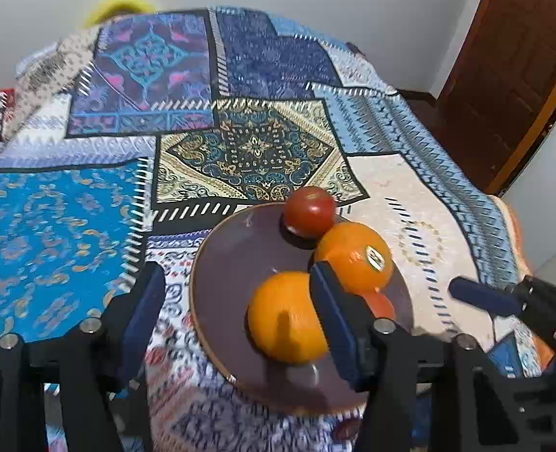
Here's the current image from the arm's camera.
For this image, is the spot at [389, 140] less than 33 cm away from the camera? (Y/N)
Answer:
N.
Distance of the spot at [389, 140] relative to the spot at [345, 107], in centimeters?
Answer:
About 8.6 cm.
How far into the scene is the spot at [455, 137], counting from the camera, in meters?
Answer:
Roughly 1.834 m from the viewpoint.
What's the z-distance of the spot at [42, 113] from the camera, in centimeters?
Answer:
Somewhere near 27.5 cm.
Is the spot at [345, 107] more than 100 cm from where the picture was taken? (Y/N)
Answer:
N.
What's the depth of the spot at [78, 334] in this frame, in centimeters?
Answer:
6.6 cm from the camera.
